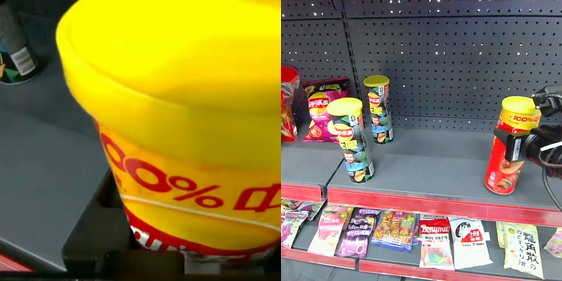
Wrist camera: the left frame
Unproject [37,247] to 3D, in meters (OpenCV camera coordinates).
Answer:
(-0.093, 0.099, 0.249)

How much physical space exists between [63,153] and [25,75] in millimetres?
158

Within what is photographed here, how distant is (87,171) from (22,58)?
0.660ft

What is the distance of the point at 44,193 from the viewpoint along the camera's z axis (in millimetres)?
286

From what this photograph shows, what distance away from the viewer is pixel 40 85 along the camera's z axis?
40.6 cm

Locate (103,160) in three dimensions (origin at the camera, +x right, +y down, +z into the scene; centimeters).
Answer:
(-4.1, 2.5, 30.9)

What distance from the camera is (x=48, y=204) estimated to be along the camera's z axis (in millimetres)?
278

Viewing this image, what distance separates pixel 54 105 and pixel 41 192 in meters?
0.136

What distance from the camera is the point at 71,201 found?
0.913 feet

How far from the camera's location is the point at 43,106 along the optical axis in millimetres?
375

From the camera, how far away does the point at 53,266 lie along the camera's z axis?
0.780 feet

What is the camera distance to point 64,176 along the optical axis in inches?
11.79

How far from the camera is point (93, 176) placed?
0.297 m

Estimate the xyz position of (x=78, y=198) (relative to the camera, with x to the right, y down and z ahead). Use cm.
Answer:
(-6.3, 6.1, 28.0)

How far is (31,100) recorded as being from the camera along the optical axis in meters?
0.383
